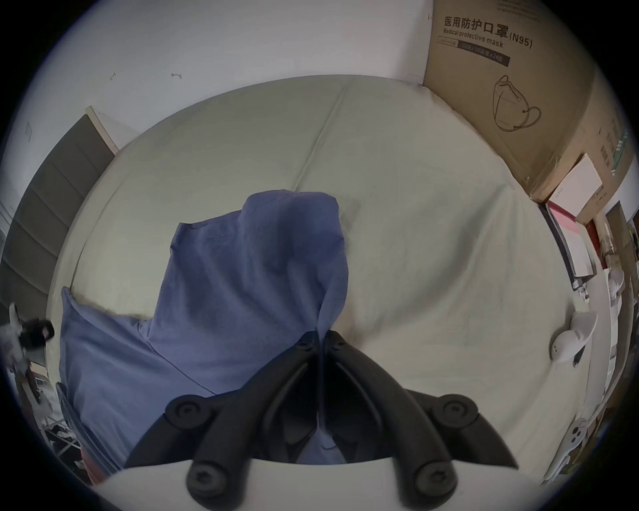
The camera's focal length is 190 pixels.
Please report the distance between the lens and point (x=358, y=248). About 14.5 cm
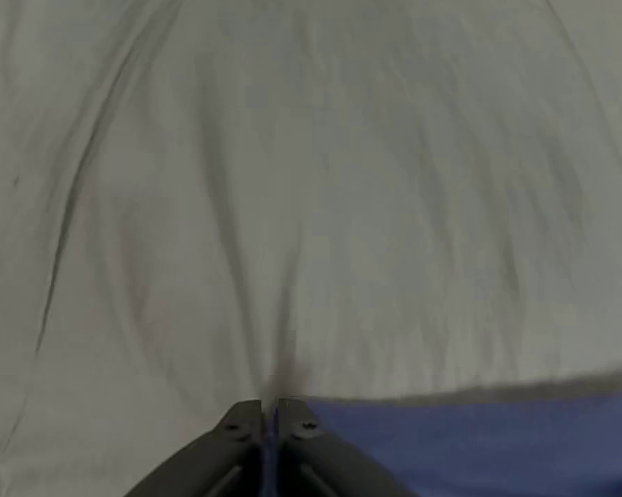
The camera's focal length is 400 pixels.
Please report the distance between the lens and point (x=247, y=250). About 13.1 cm
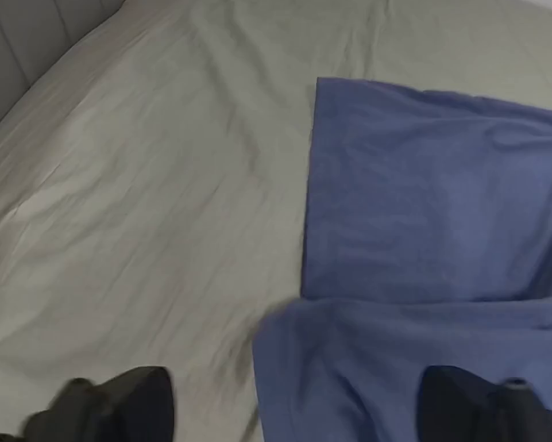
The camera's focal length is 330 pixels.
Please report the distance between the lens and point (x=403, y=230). About 22.0 cm
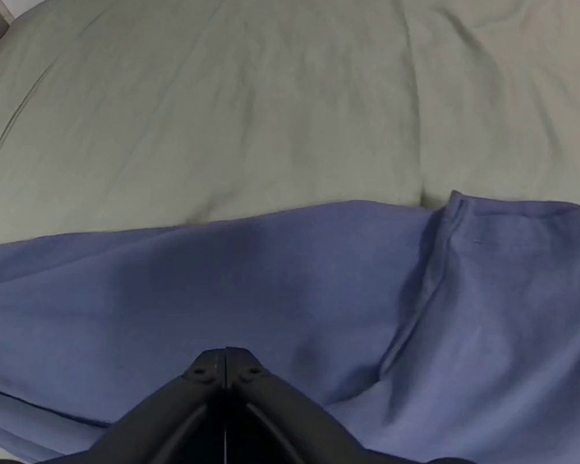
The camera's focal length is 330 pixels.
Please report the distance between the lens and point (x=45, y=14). About 54.6 cm
